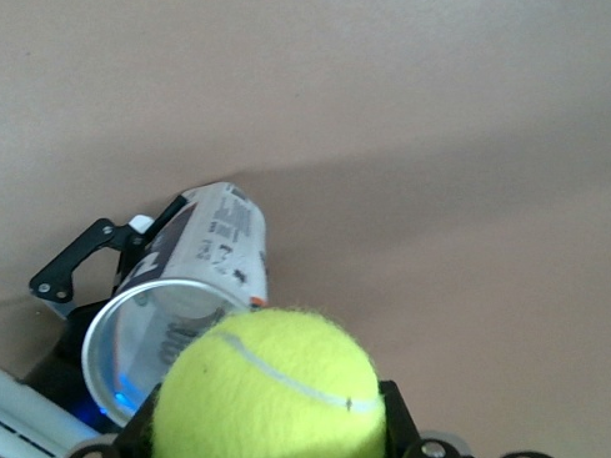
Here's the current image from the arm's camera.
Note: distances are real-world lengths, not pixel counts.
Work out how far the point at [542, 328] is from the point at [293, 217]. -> Approx. 25.6 cm
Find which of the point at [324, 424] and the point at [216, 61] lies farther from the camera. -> The point at [216, 61]
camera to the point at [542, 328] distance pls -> Approx. 44.5 cm
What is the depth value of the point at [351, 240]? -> Approx. 40.6 cm
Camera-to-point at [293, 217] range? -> Approx. 39.6 cm
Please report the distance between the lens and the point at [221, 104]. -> Approx. 36.4 cm
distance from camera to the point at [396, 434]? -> Approx. 12.1 cm
